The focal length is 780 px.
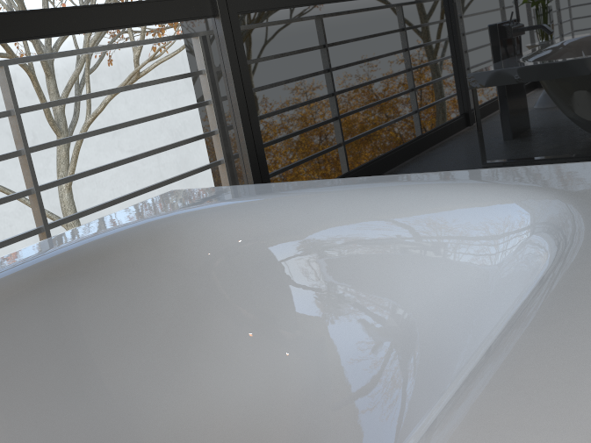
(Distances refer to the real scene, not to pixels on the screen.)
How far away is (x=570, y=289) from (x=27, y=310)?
1034 mm

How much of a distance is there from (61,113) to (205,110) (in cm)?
1129

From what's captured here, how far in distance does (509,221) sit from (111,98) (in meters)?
15.9

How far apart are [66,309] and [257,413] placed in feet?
1.46

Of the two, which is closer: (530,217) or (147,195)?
(530,217)

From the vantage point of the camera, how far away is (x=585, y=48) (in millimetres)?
2560

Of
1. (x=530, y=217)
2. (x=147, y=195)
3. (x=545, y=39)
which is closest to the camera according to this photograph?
(x=530, y=217)

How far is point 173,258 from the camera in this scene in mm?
1734

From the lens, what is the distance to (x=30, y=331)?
150 cm

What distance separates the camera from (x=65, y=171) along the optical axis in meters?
17.5

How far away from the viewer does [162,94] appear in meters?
4.80

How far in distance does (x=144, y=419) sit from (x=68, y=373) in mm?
179

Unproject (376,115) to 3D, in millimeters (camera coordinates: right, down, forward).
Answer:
(319, -419, 3049)

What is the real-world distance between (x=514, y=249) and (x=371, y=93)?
1795 millimetres

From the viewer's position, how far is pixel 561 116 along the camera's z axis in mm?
2669

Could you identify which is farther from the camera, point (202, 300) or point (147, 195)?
point (147, 195)

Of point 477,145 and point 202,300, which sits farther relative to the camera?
point 477,145

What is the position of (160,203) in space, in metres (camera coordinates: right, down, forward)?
(-0.34, -0.04, 1.95)

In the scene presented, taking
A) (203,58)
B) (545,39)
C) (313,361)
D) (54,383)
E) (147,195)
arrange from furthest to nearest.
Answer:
(203,58) > (147,195) > (545,39) > (313,361) > (54,383)

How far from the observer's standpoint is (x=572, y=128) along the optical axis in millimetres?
2662

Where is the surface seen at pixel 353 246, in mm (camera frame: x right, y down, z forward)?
(122, 53, 1636)

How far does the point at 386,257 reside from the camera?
159cm

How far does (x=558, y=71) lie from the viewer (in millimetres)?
2630
